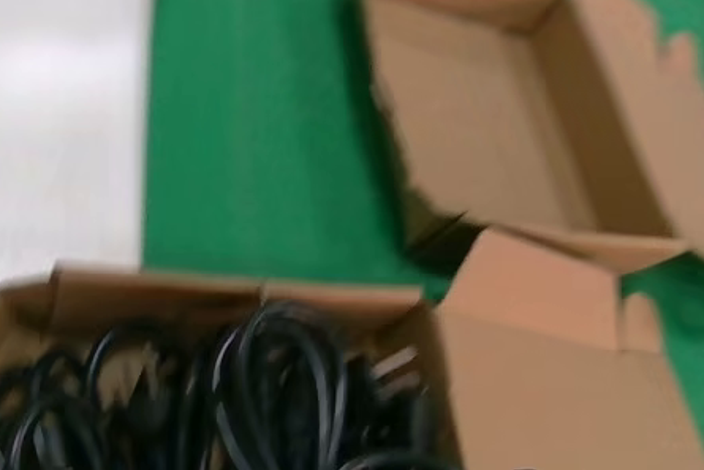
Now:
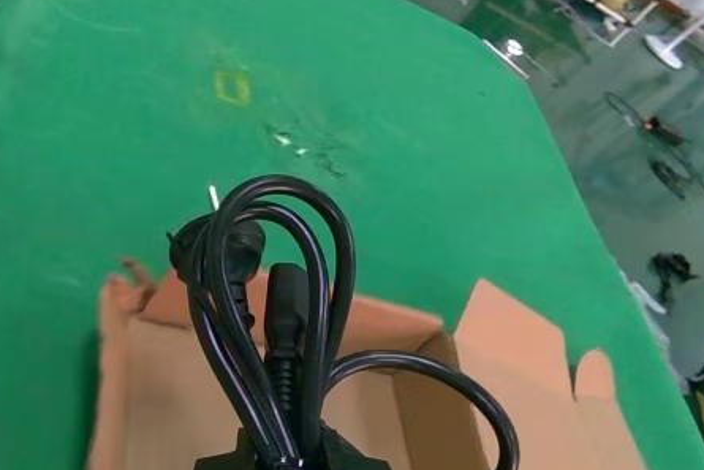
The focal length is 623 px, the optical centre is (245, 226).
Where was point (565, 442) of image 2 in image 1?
[660, 81]
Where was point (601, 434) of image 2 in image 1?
[689, 86]
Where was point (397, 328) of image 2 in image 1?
out of view
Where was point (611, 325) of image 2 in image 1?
[698, 23]
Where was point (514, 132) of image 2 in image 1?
out of view
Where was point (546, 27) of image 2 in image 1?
out of view
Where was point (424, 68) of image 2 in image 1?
out of view
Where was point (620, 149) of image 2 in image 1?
out of view
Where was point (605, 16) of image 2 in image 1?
out of view
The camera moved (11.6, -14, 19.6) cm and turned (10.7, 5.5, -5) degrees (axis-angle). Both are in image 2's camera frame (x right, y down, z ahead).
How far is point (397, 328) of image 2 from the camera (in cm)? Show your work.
Match in image 1: out of view, so can't triangulate
Depth by eye ≈ 36.8 cm
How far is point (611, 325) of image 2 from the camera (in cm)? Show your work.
Match in image 1: (698, 23)
Lens distortion: too large to triangulate
Depth by eye ≈ 56.1 cm
